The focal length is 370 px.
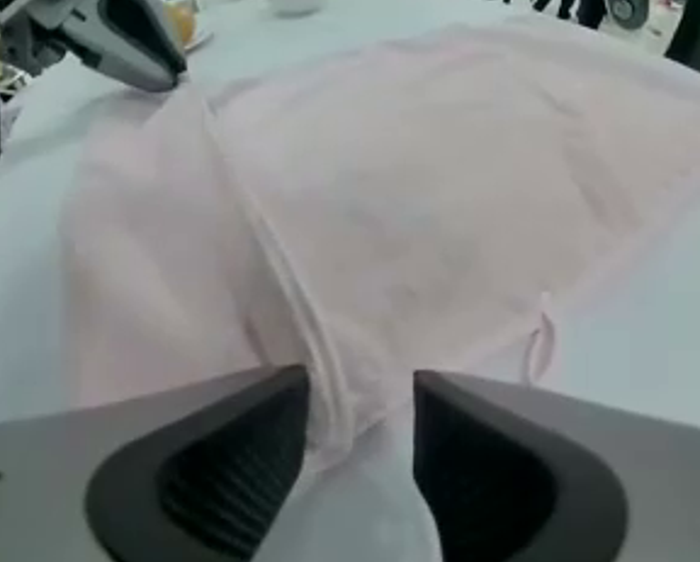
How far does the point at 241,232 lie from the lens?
0.192 meters

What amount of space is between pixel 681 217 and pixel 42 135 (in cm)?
54.3

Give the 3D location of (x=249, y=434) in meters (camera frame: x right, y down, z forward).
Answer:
(-0.025, 0.039, 0.091)

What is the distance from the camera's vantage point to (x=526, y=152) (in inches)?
8.29

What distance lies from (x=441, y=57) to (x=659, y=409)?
0.323 metres

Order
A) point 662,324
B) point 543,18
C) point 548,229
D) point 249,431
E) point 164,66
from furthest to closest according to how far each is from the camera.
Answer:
1. point 543,18
2. point 164,66
3. point 548,229
4. point 662,324
5. point 249,431

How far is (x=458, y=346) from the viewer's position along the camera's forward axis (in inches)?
5.90

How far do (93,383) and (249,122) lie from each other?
7.94 inches

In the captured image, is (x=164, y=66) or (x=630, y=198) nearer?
(x=630, y=198)

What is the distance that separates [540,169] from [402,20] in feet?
1.005

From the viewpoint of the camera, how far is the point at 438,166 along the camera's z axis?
20.9cm

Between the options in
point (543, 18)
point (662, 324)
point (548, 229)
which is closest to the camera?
point (662, 324)

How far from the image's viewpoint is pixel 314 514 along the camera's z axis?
0.123 metres

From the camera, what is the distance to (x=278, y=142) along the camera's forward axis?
237 millimetres

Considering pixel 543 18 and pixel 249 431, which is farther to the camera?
pixel 543 18

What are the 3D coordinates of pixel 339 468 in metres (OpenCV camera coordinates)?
(-0.004, 0.067, 0.130)

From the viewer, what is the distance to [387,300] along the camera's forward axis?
163 mm

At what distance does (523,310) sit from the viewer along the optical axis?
6.11 inches

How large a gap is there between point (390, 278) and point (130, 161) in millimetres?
216

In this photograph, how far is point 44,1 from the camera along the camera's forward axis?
0.157 m

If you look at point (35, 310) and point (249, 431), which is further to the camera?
point (35, 310)

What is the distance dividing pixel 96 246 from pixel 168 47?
0.179 metres

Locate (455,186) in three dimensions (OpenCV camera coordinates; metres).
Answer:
(0.061, -0.053, 0.199)
